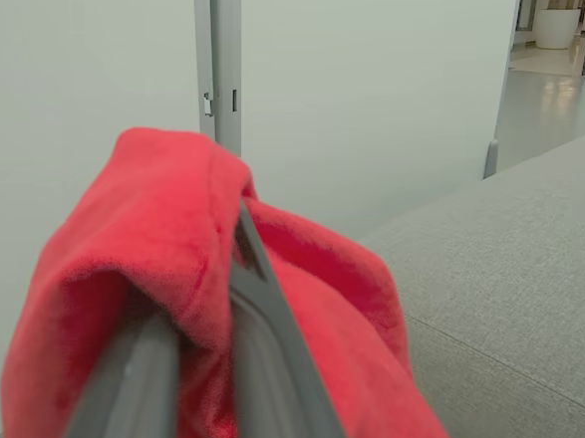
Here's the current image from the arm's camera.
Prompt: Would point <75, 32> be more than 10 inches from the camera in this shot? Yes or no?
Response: yes

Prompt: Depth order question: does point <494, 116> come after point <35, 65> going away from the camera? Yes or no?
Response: yes

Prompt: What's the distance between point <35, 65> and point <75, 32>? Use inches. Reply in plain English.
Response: The estimated distance from point <75, 32> to point <35, 65> is 2.4 inches.

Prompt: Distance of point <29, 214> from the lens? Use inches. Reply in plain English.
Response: The camera is separated from point <29, 214> by 21.3 inches.

